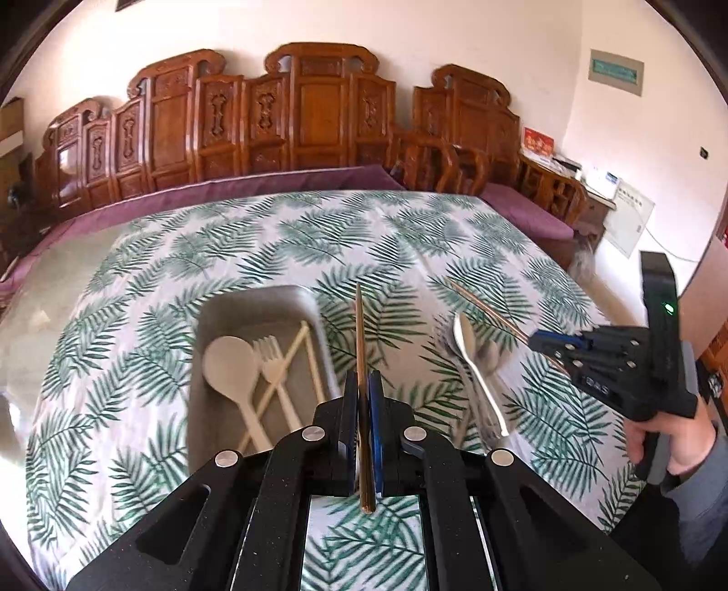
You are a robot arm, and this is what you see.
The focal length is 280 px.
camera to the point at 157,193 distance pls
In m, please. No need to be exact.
approx. 0.89 m
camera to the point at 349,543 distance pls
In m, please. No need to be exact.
approx. 0.16 m
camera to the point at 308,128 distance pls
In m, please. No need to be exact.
approx. 1.02 m
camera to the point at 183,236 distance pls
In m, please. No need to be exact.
approx. 0.44 m
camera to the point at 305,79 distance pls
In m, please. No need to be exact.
approx. 0.89 m
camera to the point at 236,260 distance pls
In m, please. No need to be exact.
approx. 0.39 m
